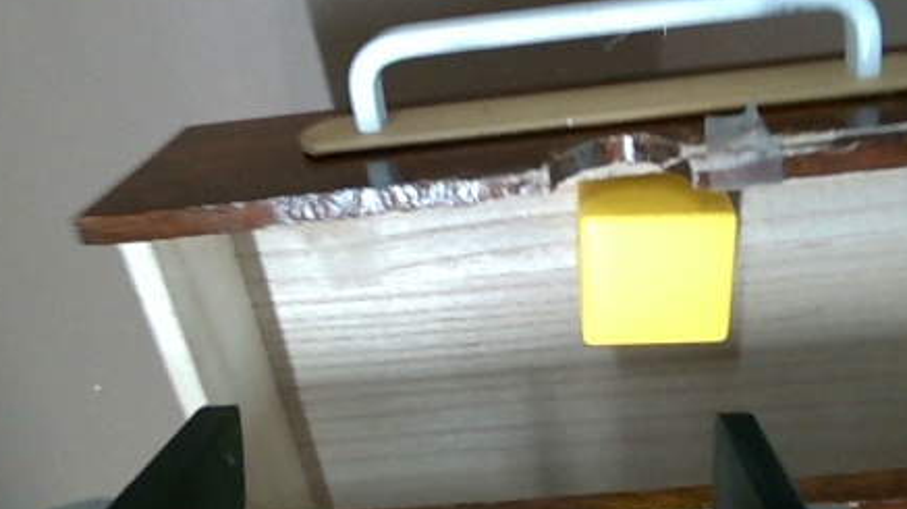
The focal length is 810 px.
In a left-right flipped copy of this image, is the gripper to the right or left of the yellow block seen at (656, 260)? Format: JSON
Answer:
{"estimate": "right"}
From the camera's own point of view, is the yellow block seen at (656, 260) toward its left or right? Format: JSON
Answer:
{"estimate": "right"}
